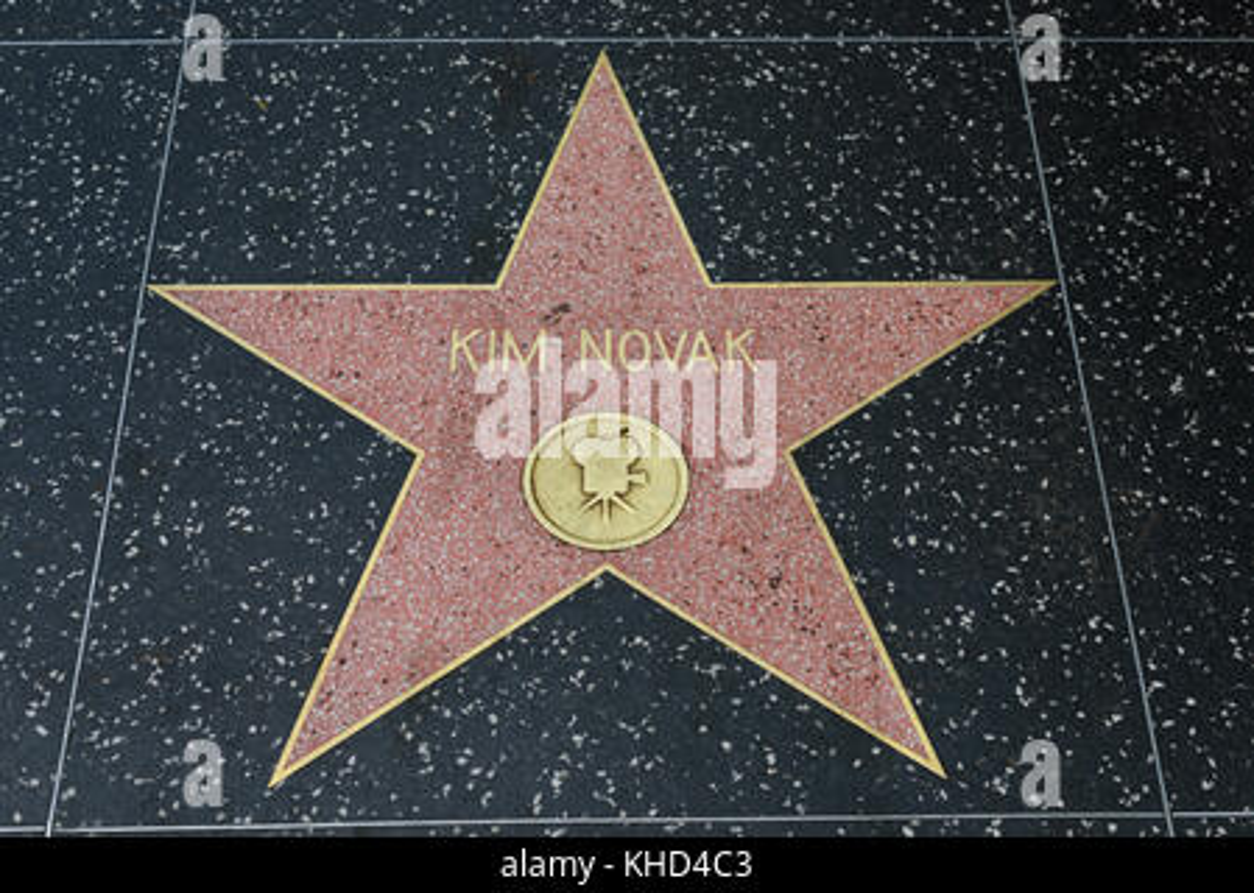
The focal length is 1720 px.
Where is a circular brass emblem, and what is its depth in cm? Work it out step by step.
Pixel: (604, 481)
Opposite edges: (523, 481), (685, 481)
Apparent size = 685 − 523 = 162 px
True size ≈ 15.3 cm
Depth = focal length × true size / apparent size = 1720 × 15.3 / 162 = 162.4 cm
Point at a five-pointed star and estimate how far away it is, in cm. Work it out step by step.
Pixel: (476, 500)
Opposite edges: (174, 299), (1045, 283)
Apparent size = √((1045 − 174)² + (299 − 283)²) = 871 px
True size ≈ 84.2 cm
Depth = focal length × true size / apparent size = 1720 × 84.2 / 871 = 166.3 cm
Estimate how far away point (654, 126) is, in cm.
181.6
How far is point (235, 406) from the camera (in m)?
1.670
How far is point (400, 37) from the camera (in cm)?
187.4
